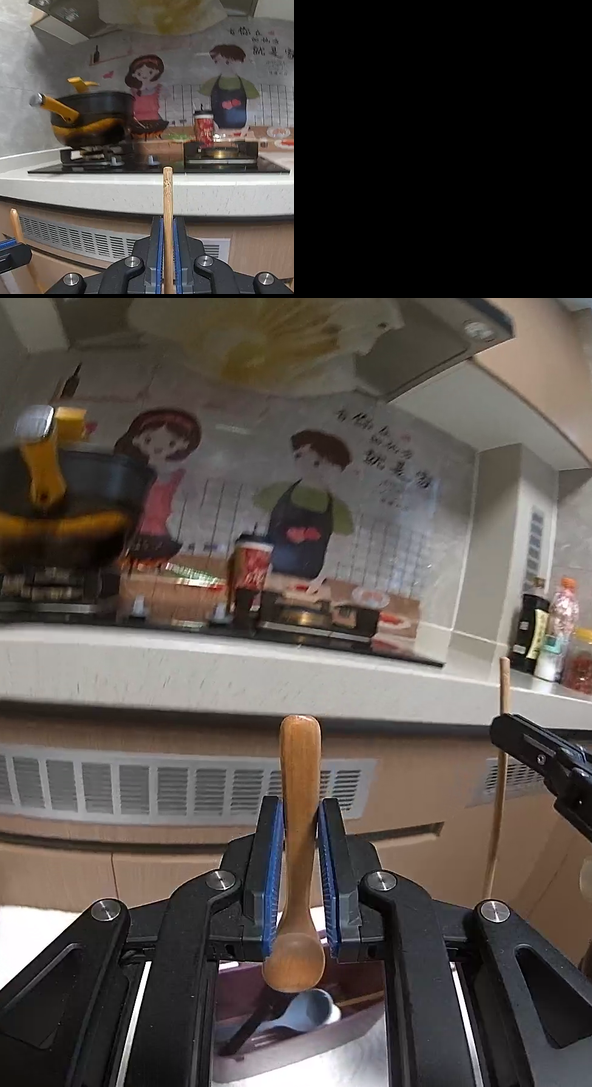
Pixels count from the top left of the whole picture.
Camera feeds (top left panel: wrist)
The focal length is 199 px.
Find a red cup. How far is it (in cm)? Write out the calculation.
Position in the image: (203, 131)
Edges: (193, 126), (213, 125)
Apparent size = sqrt((213 - 193)^2 + (126 - 125)^2) = 20 px
True size: about 8.2 cm
Distance = focal length * true size / apparent size = 199 * 8.2 / 20 = 81.6 cm
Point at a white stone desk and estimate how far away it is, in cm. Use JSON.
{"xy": [233, 190], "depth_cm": 28.2}
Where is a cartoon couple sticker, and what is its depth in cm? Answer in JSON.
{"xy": [229, 94], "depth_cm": 79.0}
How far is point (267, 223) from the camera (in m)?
0.302
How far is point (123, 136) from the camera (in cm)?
65.8
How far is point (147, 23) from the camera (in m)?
0.667
